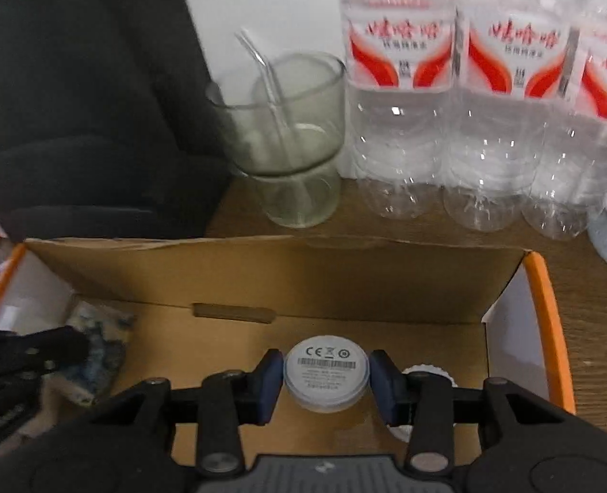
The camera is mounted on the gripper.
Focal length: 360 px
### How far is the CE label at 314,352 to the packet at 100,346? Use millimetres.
approx. 147 mm

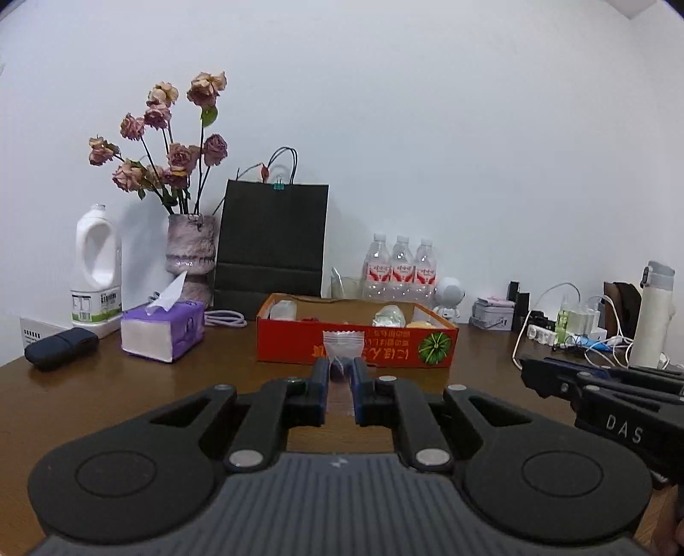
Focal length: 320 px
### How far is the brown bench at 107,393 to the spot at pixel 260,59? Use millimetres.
approx. 918 mm

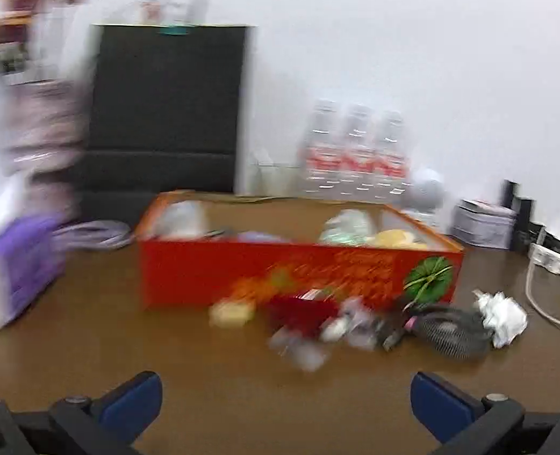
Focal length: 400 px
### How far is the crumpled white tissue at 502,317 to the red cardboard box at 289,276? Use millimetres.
approx. 212 mm

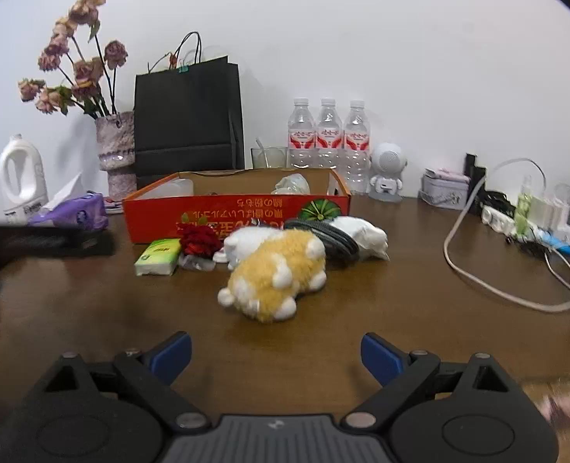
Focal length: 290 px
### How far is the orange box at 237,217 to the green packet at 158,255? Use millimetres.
approx. 113 mm

